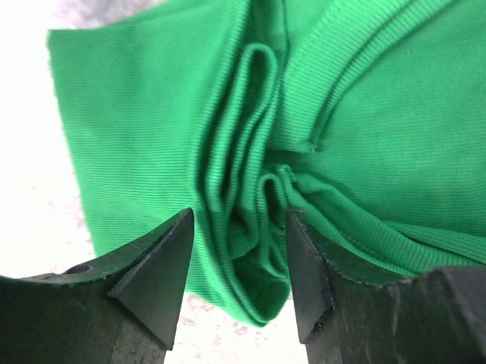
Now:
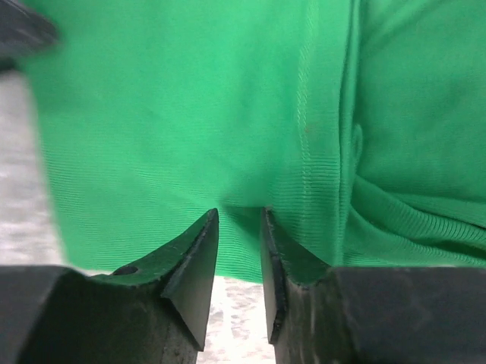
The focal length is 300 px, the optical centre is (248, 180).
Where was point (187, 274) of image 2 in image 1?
on the gripper
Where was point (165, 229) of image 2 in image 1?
hidden
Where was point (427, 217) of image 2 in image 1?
[431, 250]
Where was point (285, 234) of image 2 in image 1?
on the gripper
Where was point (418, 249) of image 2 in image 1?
hidden
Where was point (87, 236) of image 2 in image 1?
hidden
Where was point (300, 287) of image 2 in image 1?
on the gripper
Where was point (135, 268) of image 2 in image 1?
on the gripper
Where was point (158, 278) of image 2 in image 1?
on the gripper
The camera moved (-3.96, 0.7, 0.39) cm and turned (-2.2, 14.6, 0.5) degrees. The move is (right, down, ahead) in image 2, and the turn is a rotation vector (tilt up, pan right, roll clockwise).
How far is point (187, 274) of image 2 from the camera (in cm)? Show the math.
Same point in image 1: it moves with the camera, so can't triangulate
Depth ≈ 8.1 cm
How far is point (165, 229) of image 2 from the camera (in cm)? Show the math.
Same point in image 1: hidden, so can't triangulate
Depth ≈ 17.7 cm
